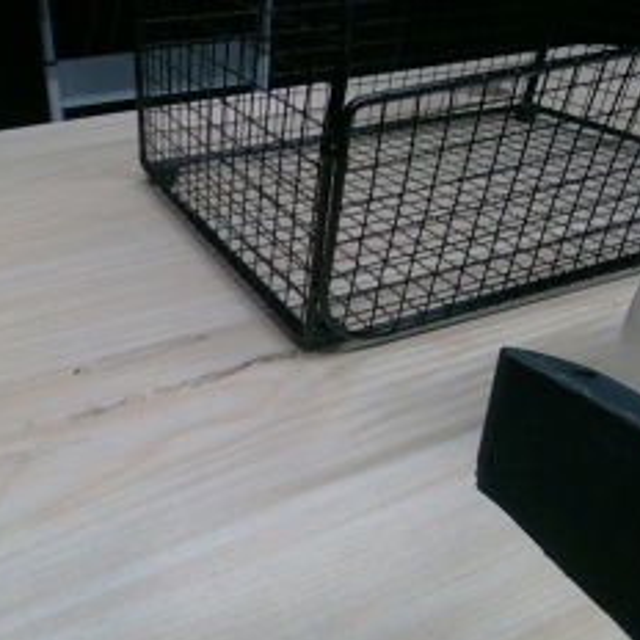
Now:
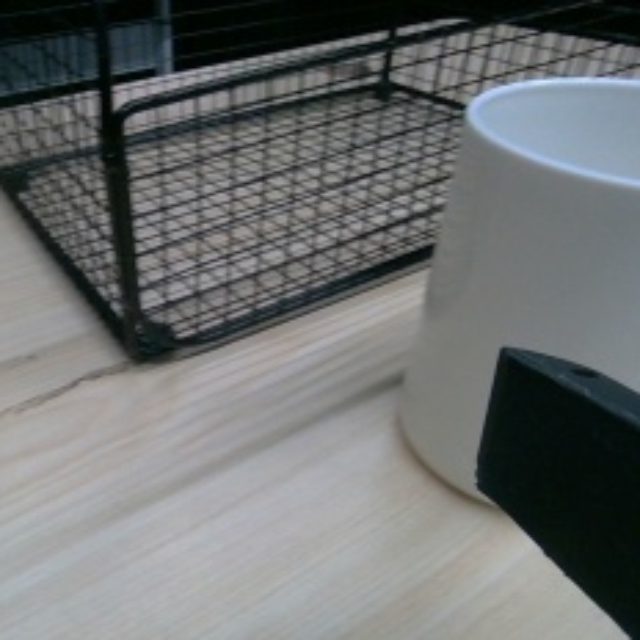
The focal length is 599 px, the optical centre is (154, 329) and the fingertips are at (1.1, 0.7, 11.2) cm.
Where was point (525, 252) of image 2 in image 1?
out of view
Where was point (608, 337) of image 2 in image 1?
out of view
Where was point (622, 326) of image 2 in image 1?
out of view
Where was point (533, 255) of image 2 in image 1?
out of view
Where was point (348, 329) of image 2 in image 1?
[518, 338]
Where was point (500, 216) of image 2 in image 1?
out of view
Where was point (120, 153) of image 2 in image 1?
[343, 144]
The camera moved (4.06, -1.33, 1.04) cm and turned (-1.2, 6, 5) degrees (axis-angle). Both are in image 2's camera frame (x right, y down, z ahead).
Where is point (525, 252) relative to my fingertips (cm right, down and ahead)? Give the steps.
Match in image 1: out of view, so can't triangulate
Depth ≈ 12.6 cm
Right of the camera = (x - centre x) · depth / focal length = (525 - 154) · 12.6 / 599 = 7.8 cm
Down from the camera = (y - centre y) · depth / focal length = (252 - 329) · 12.6 / 599 = -1.6 cm
From the fingertips = (right, down, depth) - fingertips = (7.8, -1.6, 12.6) - (1.1, 0.7, 11.2) = (6.7, -2.3, 1.4) cm
Would closing now pinch that exact spot? no
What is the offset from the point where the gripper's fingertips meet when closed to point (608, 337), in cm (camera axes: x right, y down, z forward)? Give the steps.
Match in image 1: out of view, so can't triangulate
Depth ≈ 12.5 cm
Right of the camera = (x - centre x) · depth / focal length = (608 - 154) · 12.5 / 599 = 9.5 cm
Down from the camera = (y - centre y) · depth / focal length = (337 - 329) · 12.5 / 599 = 0.2 cm
From the fingertips = (right, down, depth) - fingertips = (9.5, 0.2, 12.5) - (1.1, 0.7, 11.2) = (8.4, -0.5, 1.3) cm
Would closing now pinch that exact spot? no
